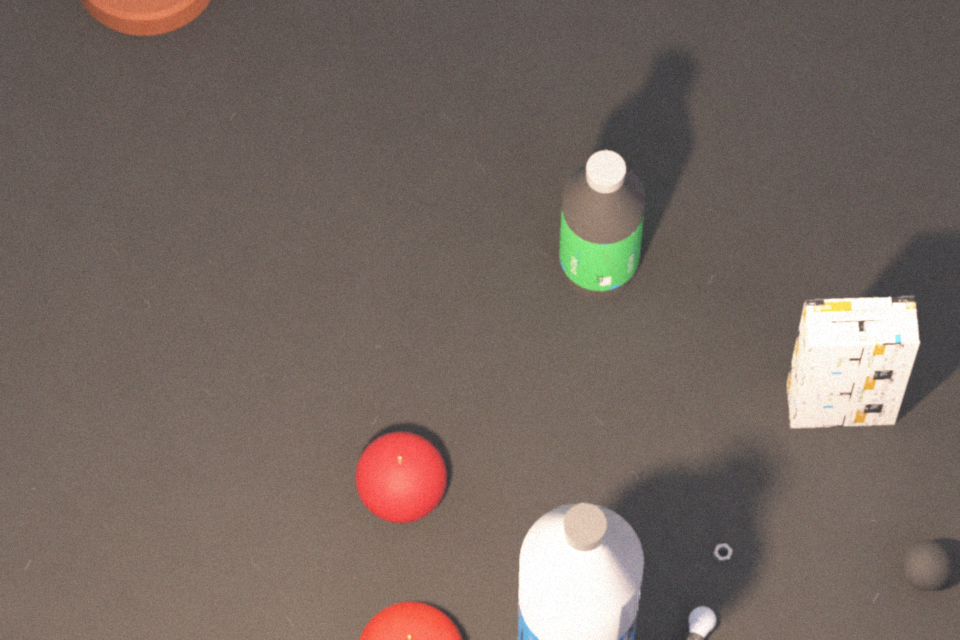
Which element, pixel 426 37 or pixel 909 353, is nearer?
pixel 909 353

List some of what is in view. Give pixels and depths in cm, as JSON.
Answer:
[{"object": "bottle", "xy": [579, 576], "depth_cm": 232.4}]

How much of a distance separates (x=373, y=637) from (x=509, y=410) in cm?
24.5

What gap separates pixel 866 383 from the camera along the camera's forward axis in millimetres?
2574

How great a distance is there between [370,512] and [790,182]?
44.8cm

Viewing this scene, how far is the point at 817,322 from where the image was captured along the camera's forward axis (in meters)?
2.508

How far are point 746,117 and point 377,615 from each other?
0.545m

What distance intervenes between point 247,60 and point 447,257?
0.247 meters

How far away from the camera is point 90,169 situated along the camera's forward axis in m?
2.748

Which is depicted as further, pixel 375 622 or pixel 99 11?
pixel 99 11

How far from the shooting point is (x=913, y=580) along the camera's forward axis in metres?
2.578

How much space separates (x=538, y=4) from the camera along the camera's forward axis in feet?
9.212

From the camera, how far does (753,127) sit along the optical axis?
9.061 ft

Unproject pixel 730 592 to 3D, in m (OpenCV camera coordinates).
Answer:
(0.196, 0.213, 2.602)

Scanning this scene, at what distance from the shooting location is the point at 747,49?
2.791m

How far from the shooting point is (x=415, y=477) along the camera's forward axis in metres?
2.573

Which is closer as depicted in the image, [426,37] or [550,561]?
[550,561]

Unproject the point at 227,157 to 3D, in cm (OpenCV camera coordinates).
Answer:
(-20.9, -13.4, 275.2)
